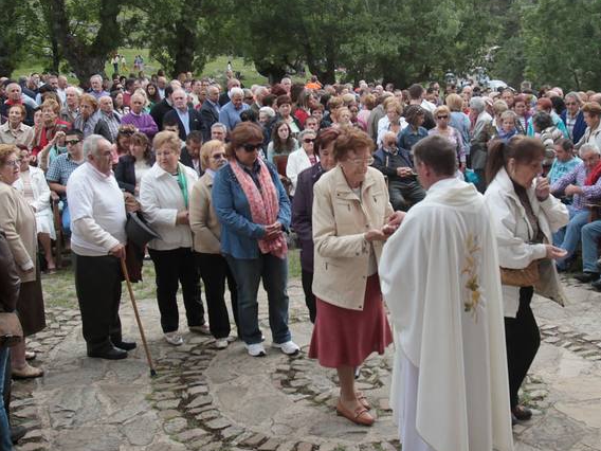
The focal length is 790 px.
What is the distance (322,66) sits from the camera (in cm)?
3256

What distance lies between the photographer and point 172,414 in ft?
18.8

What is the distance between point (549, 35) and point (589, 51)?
2216 mm

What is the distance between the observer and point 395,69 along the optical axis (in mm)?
31547

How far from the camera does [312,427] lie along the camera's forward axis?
5.36m

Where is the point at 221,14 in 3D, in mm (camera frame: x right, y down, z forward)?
(-2685, -7353, 27228)

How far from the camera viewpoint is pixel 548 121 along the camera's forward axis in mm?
11148

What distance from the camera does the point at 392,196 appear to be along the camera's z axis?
332 inches

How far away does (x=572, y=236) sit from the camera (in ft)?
29.9

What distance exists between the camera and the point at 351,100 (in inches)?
546

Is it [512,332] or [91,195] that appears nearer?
[512,332]

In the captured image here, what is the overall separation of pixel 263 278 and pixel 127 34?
60.8 feet

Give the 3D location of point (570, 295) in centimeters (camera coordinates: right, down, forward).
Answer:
(288, 74, 821)

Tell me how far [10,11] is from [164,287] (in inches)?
616

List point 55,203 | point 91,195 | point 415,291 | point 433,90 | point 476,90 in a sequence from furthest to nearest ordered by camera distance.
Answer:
point 433,90 > point 476,90 > point 55,203 > point 91,195 > point 415,291

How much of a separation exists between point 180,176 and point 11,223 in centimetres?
171

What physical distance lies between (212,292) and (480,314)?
3.30 m

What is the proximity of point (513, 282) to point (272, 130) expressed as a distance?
6994 millimetres

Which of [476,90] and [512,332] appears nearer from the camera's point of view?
[512,332]

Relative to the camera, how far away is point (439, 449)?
4176mm

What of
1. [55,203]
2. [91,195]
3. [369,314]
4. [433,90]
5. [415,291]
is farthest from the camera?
[433,90]

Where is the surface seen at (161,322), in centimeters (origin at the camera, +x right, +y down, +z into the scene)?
(-128, 89, 761)

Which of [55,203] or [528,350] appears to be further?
[55,203]
